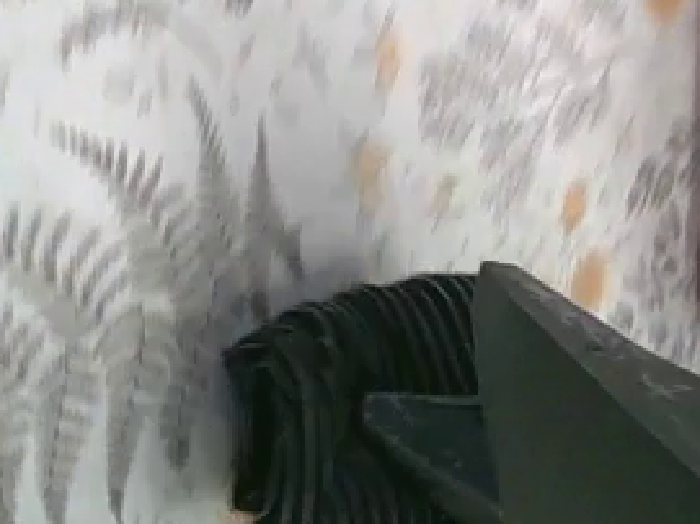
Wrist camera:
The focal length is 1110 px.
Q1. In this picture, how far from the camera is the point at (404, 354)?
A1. 0.314 metres

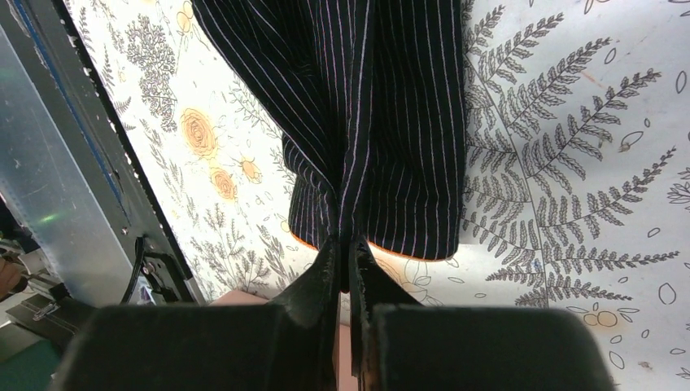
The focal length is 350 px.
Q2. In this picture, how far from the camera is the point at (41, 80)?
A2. 0.365 metres

